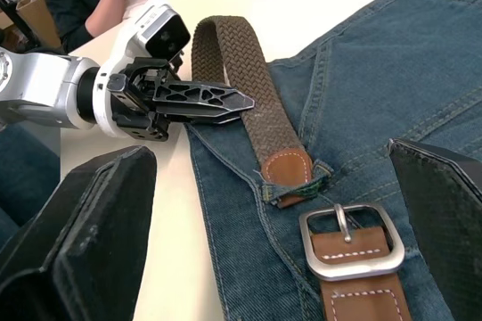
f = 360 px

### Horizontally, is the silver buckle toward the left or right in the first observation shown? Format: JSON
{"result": "right"}

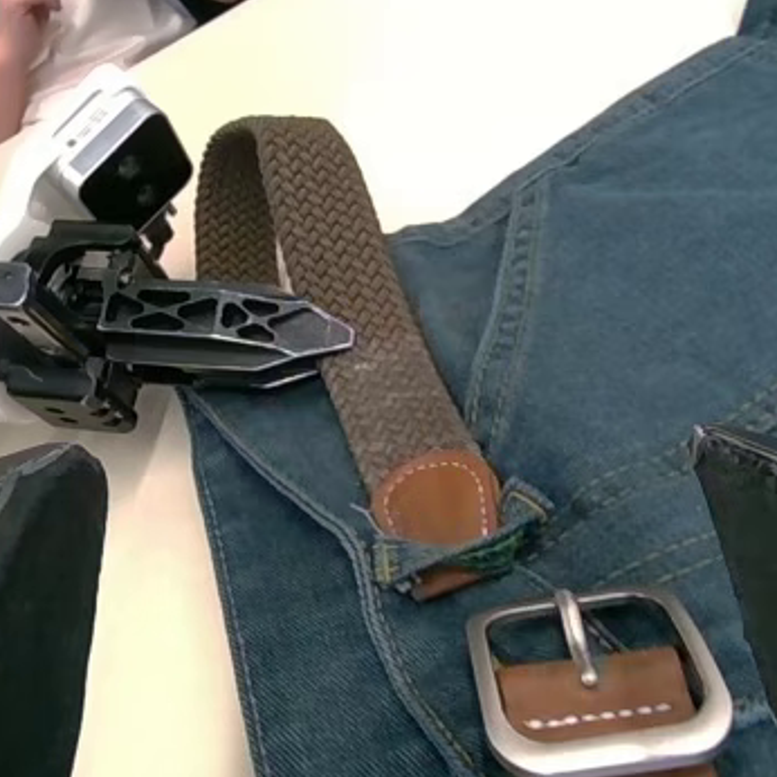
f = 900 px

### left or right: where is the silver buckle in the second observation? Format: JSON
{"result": "right"}

